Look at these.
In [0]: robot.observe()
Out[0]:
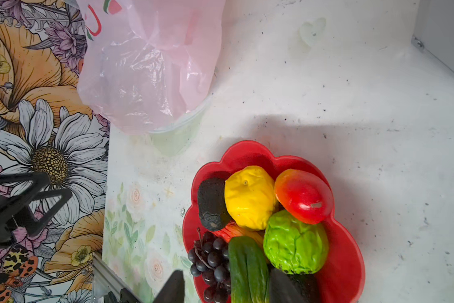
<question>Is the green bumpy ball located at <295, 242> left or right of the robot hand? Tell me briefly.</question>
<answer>Easy: right.</answer>
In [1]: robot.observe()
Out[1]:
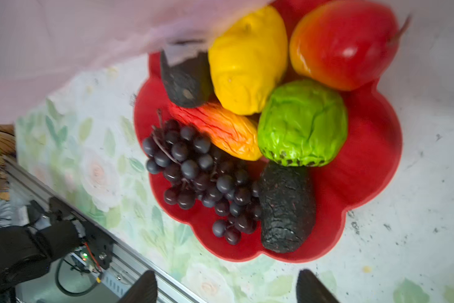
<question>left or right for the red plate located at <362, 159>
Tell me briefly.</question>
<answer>My answer: right.</answer>
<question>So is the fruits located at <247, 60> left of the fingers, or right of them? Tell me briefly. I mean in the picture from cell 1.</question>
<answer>The fruits located at <247, 60>? right.</answer>
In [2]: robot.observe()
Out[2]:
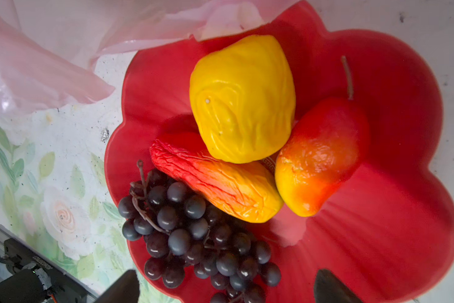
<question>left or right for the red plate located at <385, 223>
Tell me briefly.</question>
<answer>Right, no doubt.</answer>
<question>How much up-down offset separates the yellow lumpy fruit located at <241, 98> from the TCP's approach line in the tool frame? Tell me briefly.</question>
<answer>Go 0.07 m up.</answer>
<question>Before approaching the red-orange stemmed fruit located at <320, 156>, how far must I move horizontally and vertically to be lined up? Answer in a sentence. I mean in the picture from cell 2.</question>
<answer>Move 0.06 m right and 0.03 m up to align with the red-orange stemmed fruit located at <320, 156>.</answer>
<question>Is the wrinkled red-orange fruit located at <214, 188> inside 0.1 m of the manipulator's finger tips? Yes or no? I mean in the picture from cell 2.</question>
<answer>Yes</answer>
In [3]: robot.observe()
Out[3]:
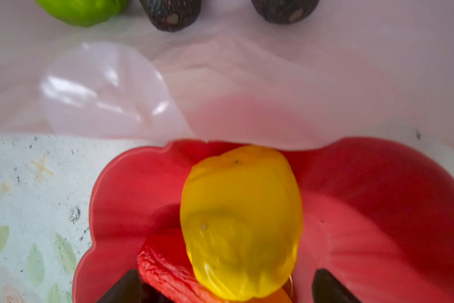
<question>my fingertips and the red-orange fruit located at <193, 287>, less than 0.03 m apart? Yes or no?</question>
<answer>No</answer>
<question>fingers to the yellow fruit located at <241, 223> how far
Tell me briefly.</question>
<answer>That's about 0.03 m.</answer>
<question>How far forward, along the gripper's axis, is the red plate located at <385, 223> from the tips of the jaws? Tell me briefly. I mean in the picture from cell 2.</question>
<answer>Roughly 0.04 m ahead of the tips.</answer>
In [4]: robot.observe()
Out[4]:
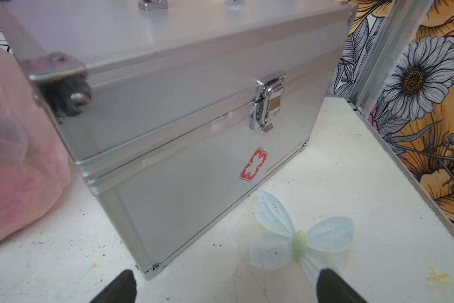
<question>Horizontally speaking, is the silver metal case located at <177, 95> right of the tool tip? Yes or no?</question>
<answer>No</answer>
